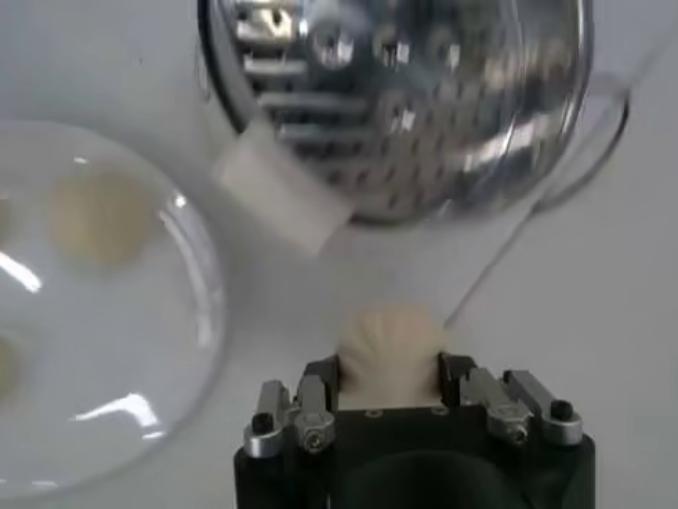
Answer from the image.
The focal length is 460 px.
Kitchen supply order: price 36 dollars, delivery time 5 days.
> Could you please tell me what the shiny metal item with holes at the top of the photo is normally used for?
Steaming or draining food
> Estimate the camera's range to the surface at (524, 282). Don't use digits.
Sixty-three centimetres.
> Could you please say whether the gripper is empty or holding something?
Holding something
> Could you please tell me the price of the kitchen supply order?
36 dollars
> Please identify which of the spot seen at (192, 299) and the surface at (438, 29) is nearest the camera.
The surface at (438, 29).
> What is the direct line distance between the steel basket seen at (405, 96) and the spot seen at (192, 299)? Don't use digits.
Twenty-eight centimetres.
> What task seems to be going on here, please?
A gripper seems to be moving pale, bun-like items between a dish and a perforated metal container.
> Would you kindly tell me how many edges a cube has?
12 edges
